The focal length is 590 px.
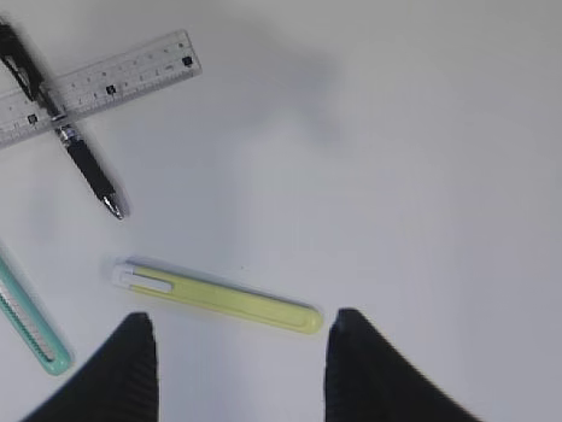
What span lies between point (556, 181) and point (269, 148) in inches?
6.62

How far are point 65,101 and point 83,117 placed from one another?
1.4cm

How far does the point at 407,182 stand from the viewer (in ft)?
1.179

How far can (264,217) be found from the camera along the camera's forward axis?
1.184 ft

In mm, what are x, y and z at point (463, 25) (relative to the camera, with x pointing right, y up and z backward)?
(107, 109, -357)

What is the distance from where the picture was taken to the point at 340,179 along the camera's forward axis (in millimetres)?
360

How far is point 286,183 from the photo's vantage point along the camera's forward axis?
36.0 cm

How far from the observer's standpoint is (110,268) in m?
0.363

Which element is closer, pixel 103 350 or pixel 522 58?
pixel 103 350

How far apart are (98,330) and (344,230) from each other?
0.538ft

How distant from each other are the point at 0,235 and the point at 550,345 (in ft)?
1.110

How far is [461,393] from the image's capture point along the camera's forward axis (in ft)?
1.185

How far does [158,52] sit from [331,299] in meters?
0.184

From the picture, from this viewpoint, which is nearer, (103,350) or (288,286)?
(103,350)

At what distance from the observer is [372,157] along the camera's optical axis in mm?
360

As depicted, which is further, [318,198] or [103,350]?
[318,198]

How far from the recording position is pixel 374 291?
0.361m

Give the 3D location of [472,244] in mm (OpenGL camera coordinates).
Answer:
(112, -20, -360)

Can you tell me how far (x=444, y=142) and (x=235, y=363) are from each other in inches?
7.19

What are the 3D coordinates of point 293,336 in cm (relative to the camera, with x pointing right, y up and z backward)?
(0.8, -7.6, -36.2)

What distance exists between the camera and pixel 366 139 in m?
0.359
